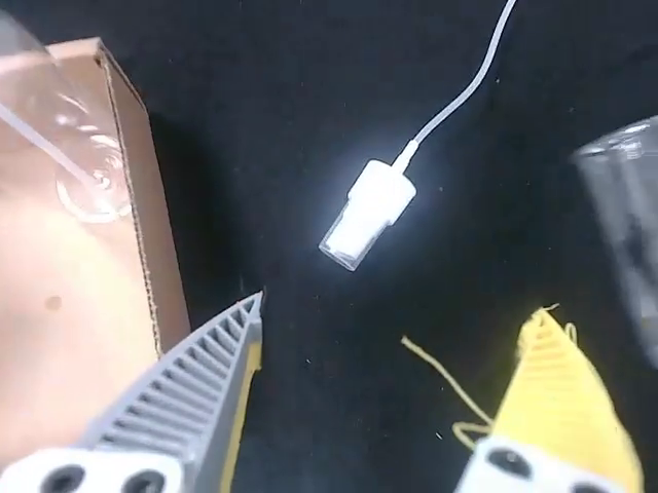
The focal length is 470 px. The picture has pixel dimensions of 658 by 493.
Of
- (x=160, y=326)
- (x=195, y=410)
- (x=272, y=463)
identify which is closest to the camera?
(x=195, y=410)

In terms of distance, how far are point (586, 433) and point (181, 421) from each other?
0.073m

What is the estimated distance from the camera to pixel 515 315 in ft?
0.694

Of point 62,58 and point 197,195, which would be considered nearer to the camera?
point 62,58

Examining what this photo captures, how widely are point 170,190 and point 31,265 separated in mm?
70

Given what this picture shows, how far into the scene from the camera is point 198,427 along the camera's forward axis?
87 millimetres

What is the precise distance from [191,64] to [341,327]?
0.528 feet

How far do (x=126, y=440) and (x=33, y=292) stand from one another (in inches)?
6.36

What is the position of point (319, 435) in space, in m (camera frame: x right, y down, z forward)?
(0.001, 0.084, 0.202)

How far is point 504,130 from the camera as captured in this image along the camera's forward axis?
0.773 ft

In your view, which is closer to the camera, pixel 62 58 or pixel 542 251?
pixel 62 58

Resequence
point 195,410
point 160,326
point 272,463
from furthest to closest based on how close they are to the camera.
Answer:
point 272,463
point 160,326
point 195,410

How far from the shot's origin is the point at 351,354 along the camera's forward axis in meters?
0.211

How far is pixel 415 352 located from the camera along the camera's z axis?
0.207 metres

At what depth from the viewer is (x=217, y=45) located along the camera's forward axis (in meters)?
0.255

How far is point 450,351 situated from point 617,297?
8.2 cm

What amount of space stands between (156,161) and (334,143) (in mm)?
87

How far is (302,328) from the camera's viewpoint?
0.707ft

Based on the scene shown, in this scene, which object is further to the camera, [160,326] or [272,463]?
[272,463]

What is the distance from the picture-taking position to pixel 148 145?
0.687 ft

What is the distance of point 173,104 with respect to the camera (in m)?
0.247

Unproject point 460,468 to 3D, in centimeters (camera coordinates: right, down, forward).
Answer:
(6.0, 9.5, 19.6)

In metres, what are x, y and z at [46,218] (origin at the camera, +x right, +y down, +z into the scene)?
(-0.125, -0.010, 0.217)
